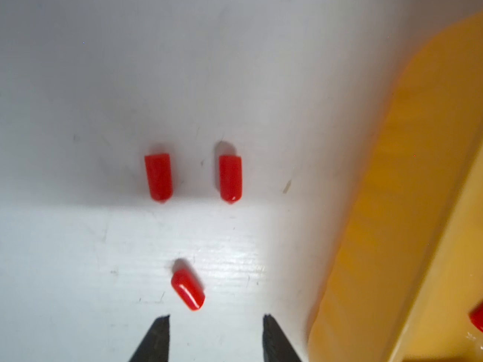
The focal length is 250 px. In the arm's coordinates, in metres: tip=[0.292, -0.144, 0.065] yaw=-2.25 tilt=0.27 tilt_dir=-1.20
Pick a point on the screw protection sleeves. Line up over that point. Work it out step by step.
Screw protection sleeves: at (188, 289)
Where the gripper would land: (204, 255)
Gap right in the picture ≈ -0.009 m
Gap up in the picture ≈ -0.015 m
Picture right, in the arm's axes = (cos(yaw), sin(yaw)) = (cos(-2.25), sin(-2.25)) = (-0.628, -0.778)
Picture up, in the arm's axes = (-sin(yaw), cos(yaw)) = (0.778, -0.628)
Move = gap right * picture right + gap up * picture up = -0.009 * (-0.628, -0.778) + (-0.015) * (0.778, -0.628) = (-0.006, 0.016) m
New position = tip + move = (0.292, -0.144) + (-0.006, 0.016) = (0.286, -0.128) m
Distance to move = sqrt((-0.006)^2 + 0.016^2) = 0.017 m
Lined up already (within 0.02 m)? 0.017 < 0.02, so yes
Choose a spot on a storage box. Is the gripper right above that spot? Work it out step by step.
Storage box: at (403, 198)
Where the gripper would land: (204, 255)
Gap right in the picture ≈ 0.084 m
Gap up in the picture ≈ 0.041 m
Picture right, in the arm's axes = (cos(yaw), sin(yaw)) = (cos(-2.25), sin(-2.25)) = (-0.628, -0.778)
Picture up, in the arm's axes = (-sin(yaw), cos(yaw)) = (0.778, -0.628)
Move = gap right * picture right + gap up * picture up = 0.084 * (-0.628, -0.778) + 0.041 * (0.778, -0.628) = (-0.021, -0.091) m
New position = tip + move = (0.292, -0.144) + (-0.021, -0.091) = (0.271, -0.235) m
Distance to move = sqrt((-0.021)^2 + (-0.091)^2) = 0.093 m
Lined up (within 0.02 m)? 0.093 >= 0.02, so no
